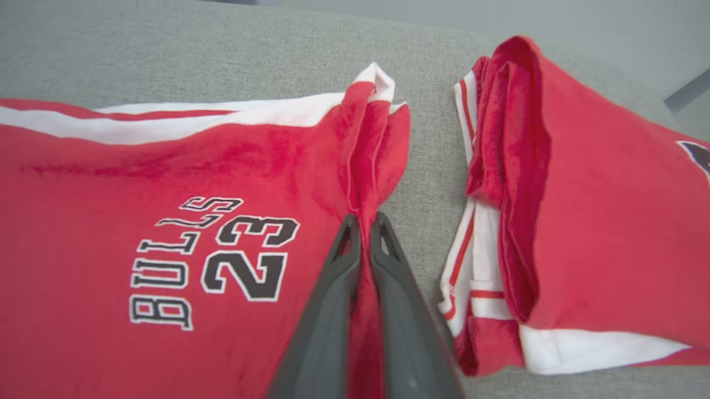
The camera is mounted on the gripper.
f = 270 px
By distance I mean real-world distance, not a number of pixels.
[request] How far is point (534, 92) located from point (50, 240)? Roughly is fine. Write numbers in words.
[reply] two hundred thirty-eight millimetres
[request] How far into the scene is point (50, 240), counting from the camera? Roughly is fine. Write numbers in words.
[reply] one hundred eight millimetres
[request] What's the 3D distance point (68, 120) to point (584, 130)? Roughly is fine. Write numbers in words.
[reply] two hundred seventy-five millimetres
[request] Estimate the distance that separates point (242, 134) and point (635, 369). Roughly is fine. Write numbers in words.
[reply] two hundred thirty-six millimetres
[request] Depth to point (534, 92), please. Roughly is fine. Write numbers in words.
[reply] one hundred forty-three millimetres
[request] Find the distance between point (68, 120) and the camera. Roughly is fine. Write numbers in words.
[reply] one hundred thirty-nine millimetres
